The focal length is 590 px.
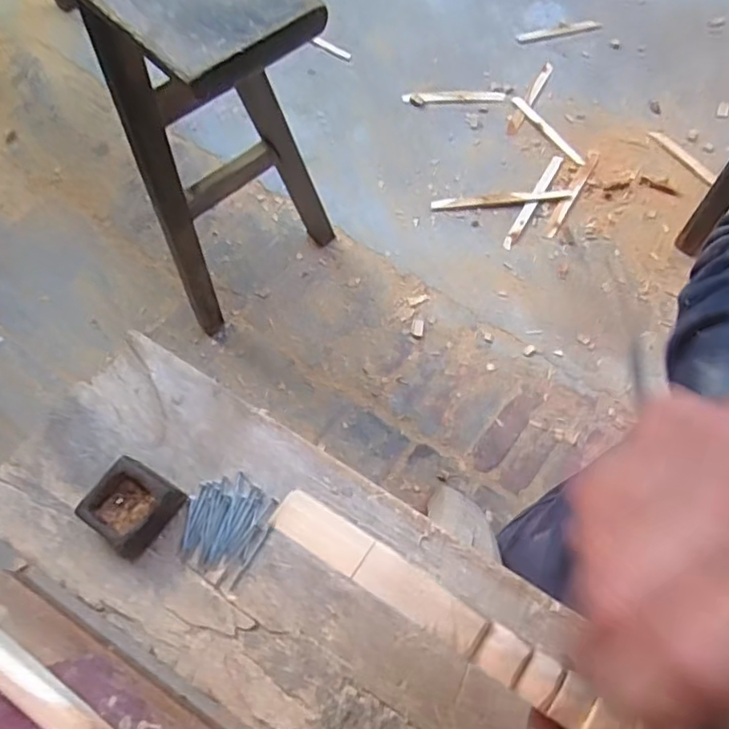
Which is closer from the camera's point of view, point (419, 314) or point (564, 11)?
point (419, 314)

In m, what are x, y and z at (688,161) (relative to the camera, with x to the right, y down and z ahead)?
(0.670, -0.418, 1.150)

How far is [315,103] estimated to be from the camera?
125.8 centimetres

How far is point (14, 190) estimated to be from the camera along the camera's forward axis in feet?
4.068

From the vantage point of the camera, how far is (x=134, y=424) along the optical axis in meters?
0.443

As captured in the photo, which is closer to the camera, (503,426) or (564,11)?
(503,426)

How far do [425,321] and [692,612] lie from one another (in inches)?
34.54

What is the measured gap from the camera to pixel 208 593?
393 millimetres

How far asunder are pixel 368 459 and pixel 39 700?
1.905 feet

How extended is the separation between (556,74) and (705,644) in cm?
138.8

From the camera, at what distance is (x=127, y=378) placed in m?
0.470

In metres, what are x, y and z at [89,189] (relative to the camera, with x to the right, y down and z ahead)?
(-0.510, -0.328, 1.218)

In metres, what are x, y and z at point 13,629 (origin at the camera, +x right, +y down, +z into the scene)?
(-0.226, 0.175, 0.408)

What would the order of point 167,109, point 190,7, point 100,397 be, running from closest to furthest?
point 100,397 < point 190,7 < point 167,109

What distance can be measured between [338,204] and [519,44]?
61.8 cm

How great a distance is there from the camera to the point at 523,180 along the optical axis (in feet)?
3.666

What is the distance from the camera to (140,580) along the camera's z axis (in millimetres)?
404

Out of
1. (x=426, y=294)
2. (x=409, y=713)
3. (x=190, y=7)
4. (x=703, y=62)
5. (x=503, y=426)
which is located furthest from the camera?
(x=703, y=62)

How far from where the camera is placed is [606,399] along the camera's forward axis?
0.923 meters

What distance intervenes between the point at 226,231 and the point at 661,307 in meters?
0.798

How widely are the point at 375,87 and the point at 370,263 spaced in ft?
1.521

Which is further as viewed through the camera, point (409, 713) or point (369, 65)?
point (369, 65)

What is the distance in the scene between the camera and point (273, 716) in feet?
1.176
